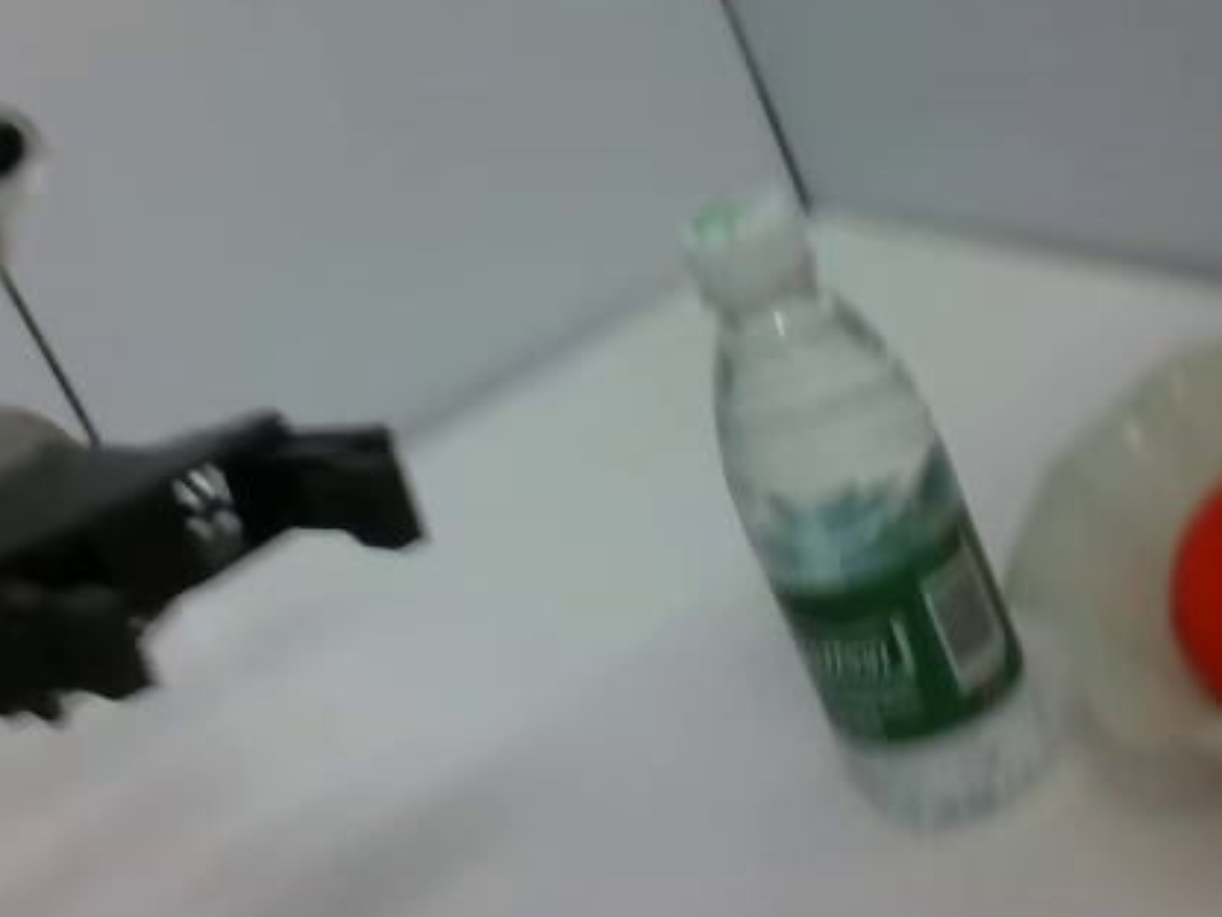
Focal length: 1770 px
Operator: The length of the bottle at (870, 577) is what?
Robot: Approximately 7.2 in
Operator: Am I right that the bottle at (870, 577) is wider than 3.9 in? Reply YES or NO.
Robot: NO
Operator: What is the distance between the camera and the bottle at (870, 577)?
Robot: Approximately 18.6 in
